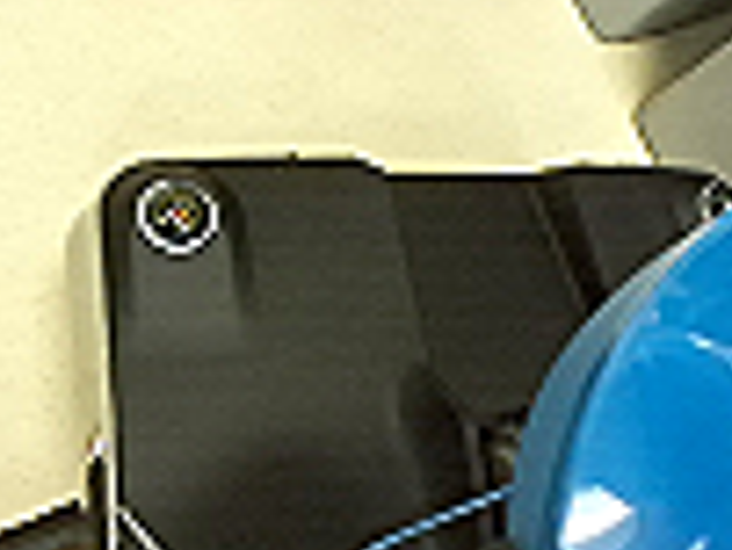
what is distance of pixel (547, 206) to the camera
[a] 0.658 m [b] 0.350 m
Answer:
a
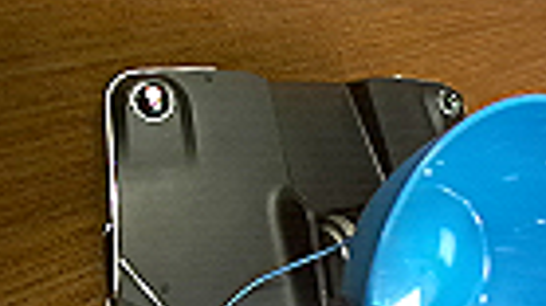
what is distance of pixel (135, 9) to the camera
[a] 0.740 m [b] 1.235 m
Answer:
a
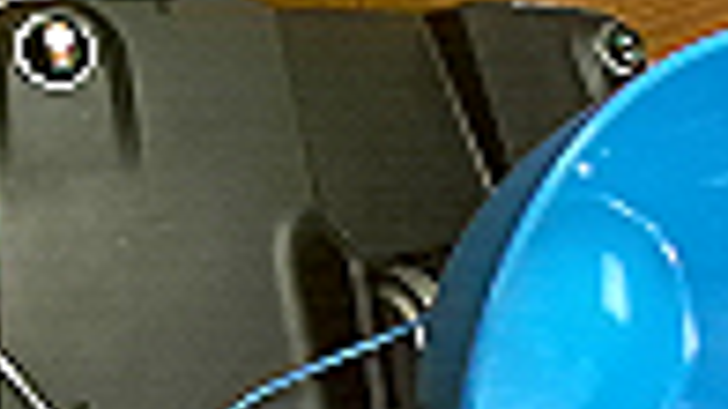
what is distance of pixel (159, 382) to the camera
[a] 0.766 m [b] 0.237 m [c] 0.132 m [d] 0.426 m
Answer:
d
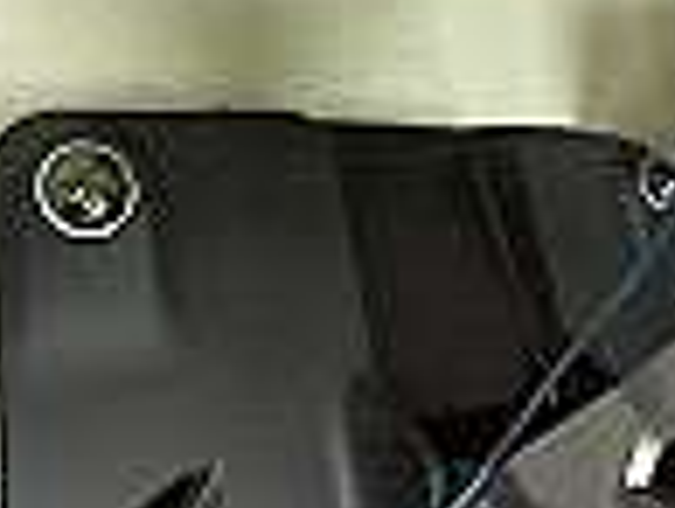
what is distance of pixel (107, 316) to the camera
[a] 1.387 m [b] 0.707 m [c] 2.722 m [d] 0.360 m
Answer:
d
